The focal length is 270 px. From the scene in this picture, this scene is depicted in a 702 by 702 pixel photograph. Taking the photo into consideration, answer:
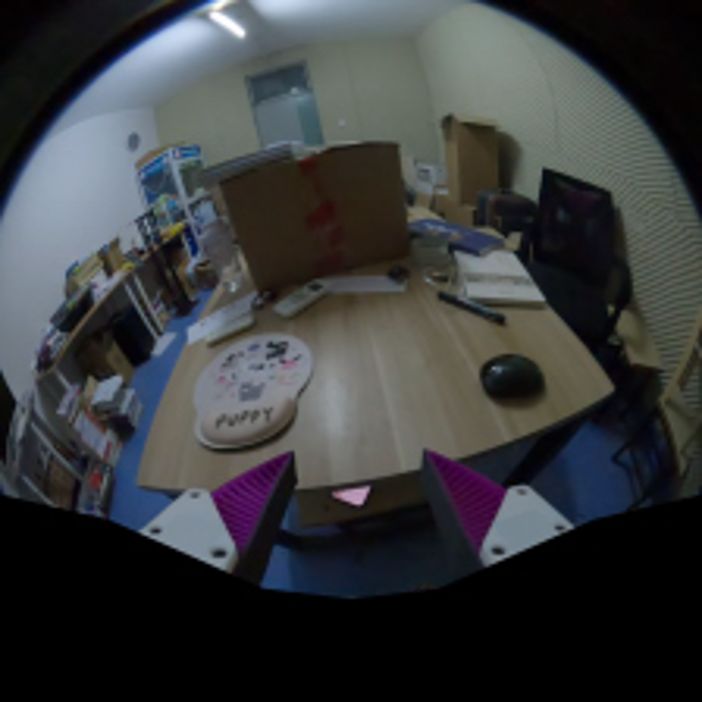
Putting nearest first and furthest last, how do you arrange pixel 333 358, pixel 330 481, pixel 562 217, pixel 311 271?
1. pixel 330 481
2. pixel 333 358
3. pixel 311 271
4. pixel 562 217

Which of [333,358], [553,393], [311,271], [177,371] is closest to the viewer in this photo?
[553,393]

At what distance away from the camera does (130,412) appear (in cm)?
127.7

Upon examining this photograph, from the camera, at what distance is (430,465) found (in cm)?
13.4

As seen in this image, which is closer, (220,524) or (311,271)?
(220,524)

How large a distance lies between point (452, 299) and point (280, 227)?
1.346 ft

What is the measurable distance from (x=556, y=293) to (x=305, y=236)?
1058 mm

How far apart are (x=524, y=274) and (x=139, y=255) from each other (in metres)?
2.930

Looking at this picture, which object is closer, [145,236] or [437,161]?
[145,236]

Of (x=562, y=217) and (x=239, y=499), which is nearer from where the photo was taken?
(x=239, y=499)

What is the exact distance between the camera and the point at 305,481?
0.983ft

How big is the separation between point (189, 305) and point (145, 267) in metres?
0.656

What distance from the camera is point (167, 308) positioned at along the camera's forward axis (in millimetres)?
2415

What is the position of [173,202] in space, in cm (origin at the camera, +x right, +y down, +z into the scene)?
(-221.4, -184.6, 248.0)

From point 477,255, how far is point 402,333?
348 mm

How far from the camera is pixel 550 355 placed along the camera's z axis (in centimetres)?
36.8

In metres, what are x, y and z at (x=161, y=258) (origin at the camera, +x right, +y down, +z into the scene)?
(-1.869, -0.902, 2.096)

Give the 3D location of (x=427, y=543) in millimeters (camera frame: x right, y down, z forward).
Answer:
(265, 672, 746)

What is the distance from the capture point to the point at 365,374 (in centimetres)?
41.4

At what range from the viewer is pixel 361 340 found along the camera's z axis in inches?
18.66

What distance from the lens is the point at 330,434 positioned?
345 mm

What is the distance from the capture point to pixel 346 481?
0.962 ft

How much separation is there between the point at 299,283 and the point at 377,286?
8.25 inches
